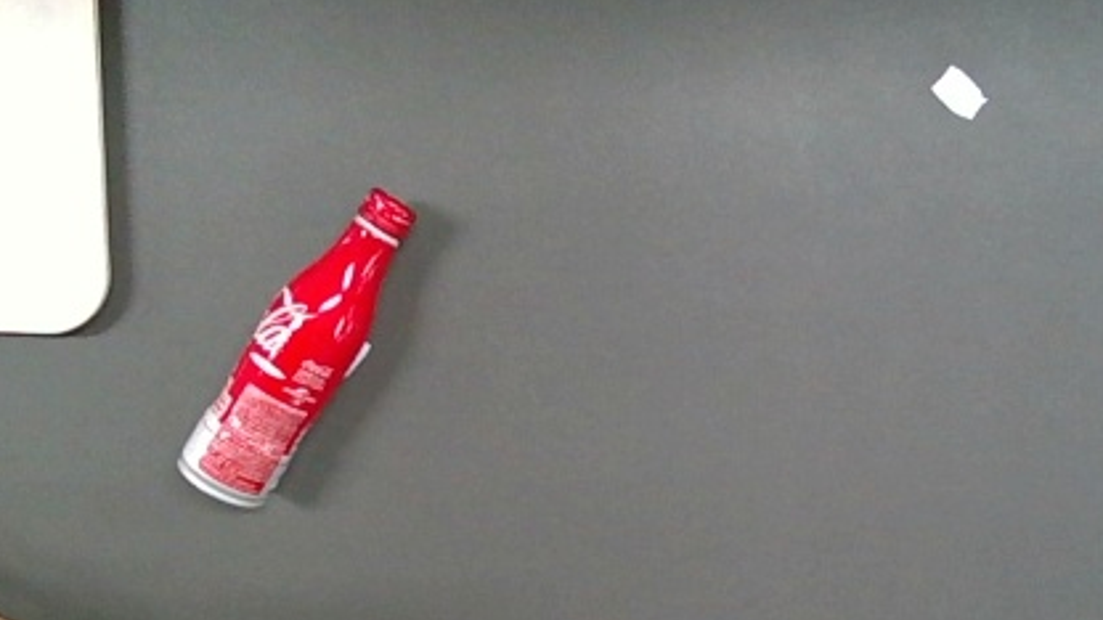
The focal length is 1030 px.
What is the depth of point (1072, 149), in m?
0.572
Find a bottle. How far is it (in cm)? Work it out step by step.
Position in the image: (311, 345)
Edge pixels: (205, 491), (405, 204)
Apparent size = sqrt((405 - 205)^2 + (491 - 204)^2) = 350 px
True size: about 18.6 cm
Distance = focal length * true size / apparent size = 1030 * 18.6 / 350 = 54.7 cm
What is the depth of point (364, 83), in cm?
56.3
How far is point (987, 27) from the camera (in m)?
0.563
